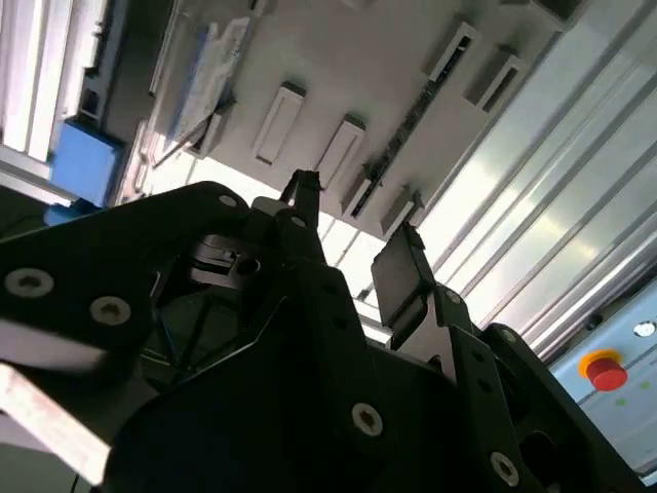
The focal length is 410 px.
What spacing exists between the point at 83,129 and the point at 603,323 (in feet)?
1.339

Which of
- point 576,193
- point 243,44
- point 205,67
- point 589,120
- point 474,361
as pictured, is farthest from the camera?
point 576,193

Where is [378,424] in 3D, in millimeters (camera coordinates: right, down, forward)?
(8, 28, 63)

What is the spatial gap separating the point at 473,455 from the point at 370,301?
0.313 meters

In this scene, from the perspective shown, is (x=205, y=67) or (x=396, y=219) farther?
(x=396, y=219)

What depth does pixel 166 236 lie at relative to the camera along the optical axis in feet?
0.278

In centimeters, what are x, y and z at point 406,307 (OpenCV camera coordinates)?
(2.5, 2.0, 13.1)

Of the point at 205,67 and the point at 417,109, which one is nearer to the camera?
the point at 205,67

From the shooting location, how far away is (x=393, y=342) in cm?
12.5

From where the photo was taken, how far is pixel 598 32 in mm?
260

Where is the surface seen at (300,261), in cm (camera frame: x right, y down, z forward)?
(-0.6, 0.4, 9.3)

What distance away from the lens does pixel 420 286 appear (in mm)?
126

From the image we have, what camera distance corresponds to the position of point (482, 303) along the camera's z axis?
378mm

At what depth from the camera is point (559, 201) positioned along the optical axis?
1.059 ft

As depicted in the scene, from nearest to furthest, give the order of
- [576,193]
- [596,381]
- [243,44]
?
[243,44]
[576,193]
[596,381]

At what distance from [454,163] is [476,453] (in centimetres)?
26.3

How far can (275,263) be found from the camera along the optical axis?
104mm

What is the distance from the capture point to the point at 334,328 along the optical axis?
0.255ft

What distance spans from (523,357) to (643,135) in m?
0.281

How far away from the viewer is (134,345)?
6.2 cm

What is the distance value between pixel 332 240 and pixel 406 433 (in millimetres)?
279

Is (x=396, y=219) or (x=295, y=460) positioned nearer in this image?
(x=295, y=460)

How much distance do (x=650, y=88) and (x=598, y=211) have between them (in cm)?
9.4
